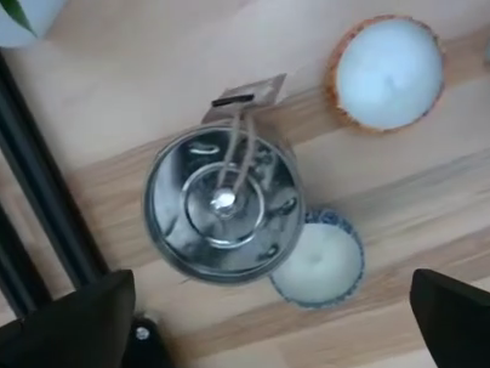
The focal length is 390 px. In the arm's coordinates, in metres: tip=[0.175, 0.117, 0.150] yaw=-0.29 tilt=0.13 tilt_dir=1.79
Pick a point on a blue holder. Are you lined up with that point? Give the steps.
Blue holder: at (317, 262)
Spot straight below the gripper: (273, 222)
Gap right in the image ≈ 0.030 m
Gap up in the image ≈ -0.041 m
Image right, in the arm's axes = (cos(yaw), sin(yaw)) = (cos(-0.29), sin(-0.29)) = (0.958, -0.286)
Image up, in the arm's axes = (-sin(yaw), cos(yaw)) = (0.286, 0.958)
Move = gap right * image right + gap up * image up = 0.030 * (0.958, -0.286) + (-0.041) * (0.286, 0.958) = (0.017, -0.048) m
Target = tip + move = (0.175, 0.117) + (0.017, -0.048) = (0.192, 0.069) m
Distance to move = sqrt(0.017^2 + (-0.048)^2) = 0.051 m
Lined up (within 0.02 m)? 0.051 >= 0.02, so no
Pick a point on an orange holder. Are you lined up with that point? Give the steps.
Orange holder: at (387, 73)
Spot straight below the gripper: (273, 222)
Gap right in the image ≈ 0.063 m
Gap up in the image ≈ 0.075 m
Image right, in the arm's axes = (cos(yaw), sin(yaw)) = (cos(-0.29), sin(-0.29)) = (0.958, -0.286)
Image up, in the arm's axes = (-sin(yaw), cos(yaw)) = (0.286, 0.958)
Move = gap right * image right + gap up * image up = 0.063 * (0.958, -0.286) + 0.075 * (0.286, 0.958) = (0.082, 0.054) m
Target = tip + move = (0.175, 0.117) + (0.082, 0.054) = (0.257, 0.171) m
Distance to move = sqrt(0.082^2 + 0.054^2) = 0.098 m
Lined up (within 0.02 m)? 0.098 >= 0.02, so no
